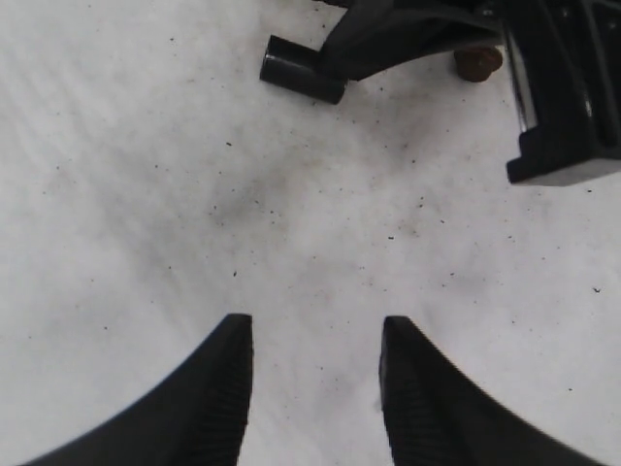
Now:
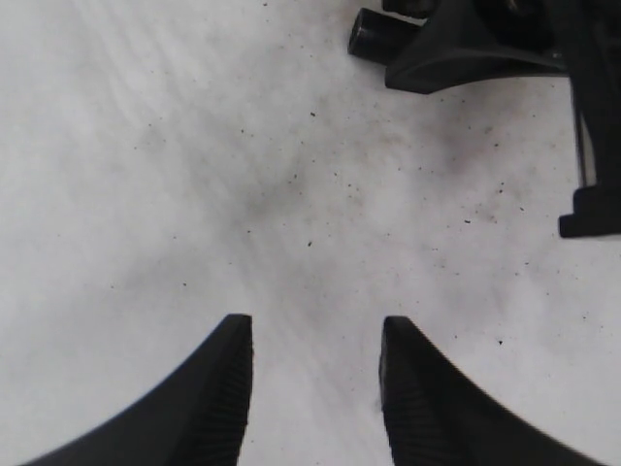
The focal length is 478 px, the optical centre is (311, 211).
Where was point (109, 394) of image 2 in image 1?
[33, 449]
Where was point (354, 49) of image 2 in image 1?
[266, 75]
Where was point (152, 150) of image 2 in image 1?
[63, 193]
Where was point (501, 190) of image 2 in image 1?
[421, 205]
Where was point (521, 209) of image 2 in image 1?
[442, 221]
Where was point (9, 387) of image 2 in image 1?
out of view
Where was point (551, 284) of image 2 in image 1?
[478, 293]
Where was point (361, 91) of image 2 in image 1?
[276, 118]
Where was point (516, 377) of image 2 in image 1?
hidden
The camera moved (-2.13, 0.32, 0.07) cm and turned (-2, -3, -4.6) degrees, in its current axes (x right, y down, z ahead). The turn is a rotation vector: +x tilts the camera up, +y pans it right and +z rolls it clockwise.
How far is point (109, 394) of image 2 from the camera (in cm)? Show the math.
Match in image 1: (33, 449)
Lens distortion: small
With the camera's turn undone = (33, 449) rotated by (2, 3, 4.6) degrees = (53, 401)
Shift in x = 53 - 109 = -56 px
Pixels from centre = 53 - 311 = -258 px
Depth = (focal length * move right - pixels from centre * move ahead) / shift = (478 * (-2.13) - (-258) * 0.07) / (-56) = (-1018.14 - (-18.06)) / (-56) = -1000.08 / (-56) = 17.9 cm
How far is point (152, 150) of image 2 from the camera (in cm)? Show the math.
Match in image 1: (63, 193)
Lens distortion: small
With the camera's turn undone = (63, 193) rotated by (2, 3, 4.6) degrees = (96, 159)
Shift in x = 96 - 152 = -56 px
Pixels from centre = 96 - 311 = -215 px
Depth = (focal length * move right - pixels from centre * move ahead) / shift = (478 * (-2.13) - (-215) * 0.07) / (-56) = (-1018.14 - (-15.05)) / (-56) = -1003.09 / (-56) = 17.9 cm
